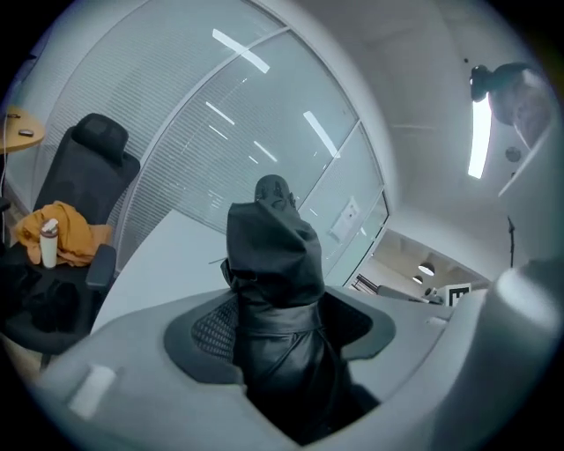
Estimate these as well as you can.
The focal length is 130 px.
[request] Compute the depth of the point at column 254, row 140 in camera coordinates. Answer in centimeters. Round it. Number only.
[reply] 77
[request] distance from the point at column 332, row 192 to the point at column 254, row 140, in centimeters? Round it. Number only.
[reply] 87
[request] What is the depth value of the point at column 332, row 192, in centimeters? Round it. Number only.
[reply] 126
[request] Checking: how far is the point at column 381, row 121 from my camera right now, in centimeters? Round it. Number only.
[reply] 126
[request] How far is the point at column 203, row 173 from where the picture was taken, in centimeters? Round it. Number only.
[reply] 71
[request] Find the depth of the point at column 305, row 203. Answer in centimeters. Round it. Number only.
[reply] 115
